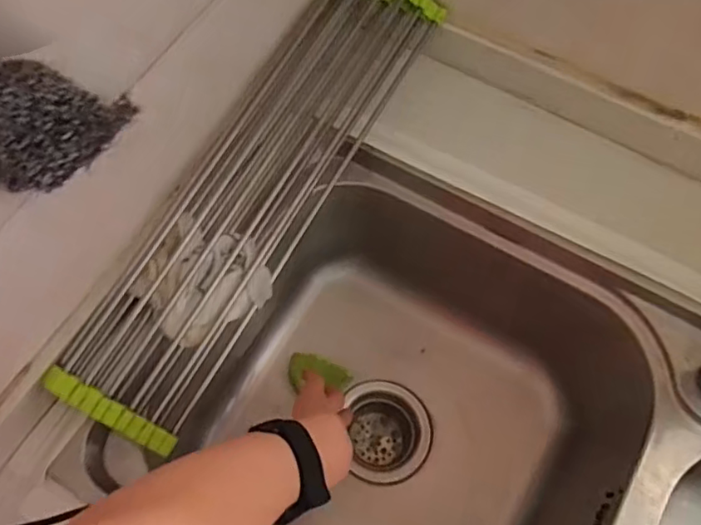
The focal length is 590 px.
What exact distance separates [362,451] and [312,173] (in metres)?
0.338

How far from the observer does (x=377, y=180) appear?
602 mm

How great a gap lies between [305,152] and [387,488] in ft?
1.158

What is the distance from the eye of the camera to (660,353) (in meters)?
0.522

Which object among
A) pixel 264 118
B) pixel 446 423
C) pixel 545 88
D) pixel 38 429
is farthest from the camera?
pixel 446 423

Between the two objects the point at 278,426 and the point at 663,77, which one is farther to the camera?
the point at 663,77

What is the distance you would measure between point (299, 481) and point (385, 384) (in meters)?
0.315

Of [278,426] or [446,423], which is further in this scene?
[446,423]

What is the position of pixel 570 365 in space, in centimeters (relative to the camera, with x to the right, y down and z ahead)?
(25.8, 12.4, 73.2)

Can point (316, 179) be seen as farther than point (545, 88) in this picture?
No

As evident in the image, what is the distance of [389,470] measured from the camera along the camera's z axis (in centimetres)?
62.7

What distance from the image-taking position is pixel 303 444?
1.231 ft

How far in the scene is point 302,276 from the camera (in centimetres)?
67.4

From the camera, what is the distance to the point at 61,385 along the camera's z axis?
1.349ft

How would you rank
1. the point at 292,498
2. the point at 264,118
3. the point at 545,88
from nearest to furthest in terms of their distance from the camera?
the point at 292,498
the point at 264,118
the point at 545,88

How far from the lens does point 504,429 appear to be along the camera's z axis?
24.99 inches

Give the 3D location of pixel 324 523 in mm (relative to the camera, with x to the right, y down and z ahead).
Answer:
(-27, 259, 583)

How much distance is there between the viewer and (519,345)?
0.757 metres

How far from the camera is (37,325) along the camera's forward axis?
42.1 cm

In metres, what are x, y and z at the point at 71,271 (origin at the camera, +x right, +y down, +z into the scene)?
(-0.209, 0.007, 0.426)

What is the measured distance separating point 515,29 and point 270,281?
31.8cm

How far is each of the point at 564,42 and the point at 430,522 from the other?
47.3 cm

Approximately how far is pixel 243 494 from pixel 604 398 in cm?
53.0
